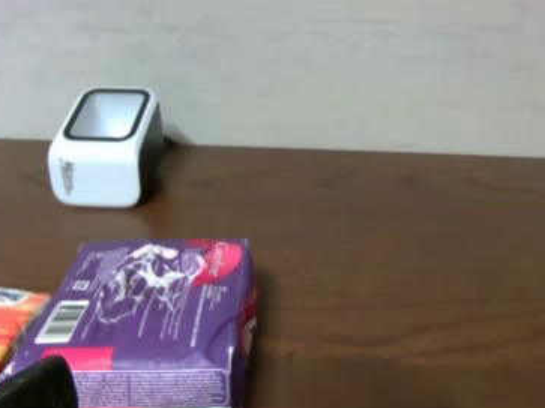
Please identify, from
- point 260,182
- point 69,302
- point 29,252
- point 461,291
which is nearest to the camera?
point 69,302

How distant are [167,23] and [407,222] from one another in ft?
1.12

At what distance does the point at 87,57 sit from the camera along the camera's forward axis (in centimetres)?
58.6

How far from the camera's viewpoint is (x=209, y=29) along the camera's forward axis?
553 millimetres

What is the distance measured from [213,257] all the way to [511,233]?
0.937 feet

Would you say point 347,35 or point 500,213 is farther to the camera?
point 347,35

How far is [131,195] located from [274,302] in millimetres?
196

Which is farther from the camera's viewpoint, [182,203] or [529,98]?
[529,98]

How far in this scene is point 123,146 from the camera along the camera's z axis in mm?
464

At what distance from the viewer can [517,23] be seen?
1.672 feet

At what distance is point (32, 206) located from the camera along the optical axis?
50.3 centimetres

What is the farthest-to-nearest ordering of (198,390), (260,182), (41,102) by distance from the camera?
(41,102), (260,182), (198,390)

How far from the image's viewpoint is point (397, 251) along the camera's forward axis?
0.42 metres

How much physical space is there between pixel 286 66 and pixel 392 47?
122 mm

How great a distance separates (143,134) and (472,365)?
0.35 metres

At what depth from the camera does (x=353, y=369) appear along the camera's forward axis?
0.30m

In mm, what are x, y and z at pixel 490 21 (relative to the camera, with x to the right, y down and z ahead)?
(235, -197, 512)

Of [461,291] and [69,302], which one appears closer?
[69,302]

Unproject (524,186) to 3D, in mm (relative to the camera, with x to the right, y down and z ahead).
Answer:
(278, -19, 515)

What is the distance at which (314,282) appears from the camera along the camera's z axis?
1.258ft

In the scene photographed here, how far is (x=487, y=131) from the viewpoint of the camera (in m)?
0.57

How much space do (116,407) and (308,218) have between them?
260 millimetres

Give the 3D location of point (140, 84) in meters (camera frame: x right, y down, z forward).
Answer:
(-0.155, -0.141, 0.594)
